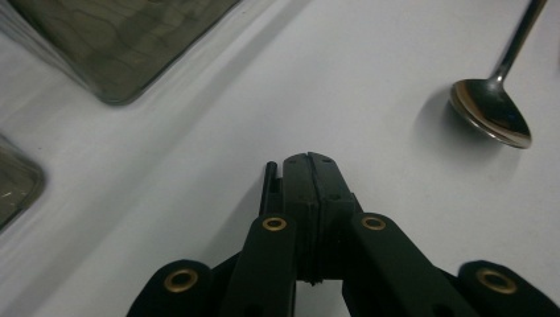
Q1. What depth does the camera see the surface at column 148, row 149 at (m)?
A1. 0.120 m

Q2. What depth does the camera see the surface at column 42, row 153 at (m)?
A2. 0.117 m

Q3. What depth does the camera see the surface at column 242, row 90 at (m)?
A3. 0.133 m

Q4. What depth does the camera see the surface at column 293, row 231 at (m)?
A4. 0.066 m

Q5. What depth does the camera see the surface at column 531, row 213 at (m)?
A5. 0.115 m

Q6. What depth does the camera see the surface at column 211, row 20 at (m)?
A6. 0.143 m

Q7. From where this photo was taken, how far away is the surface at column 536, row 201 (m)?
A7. 0.117 m

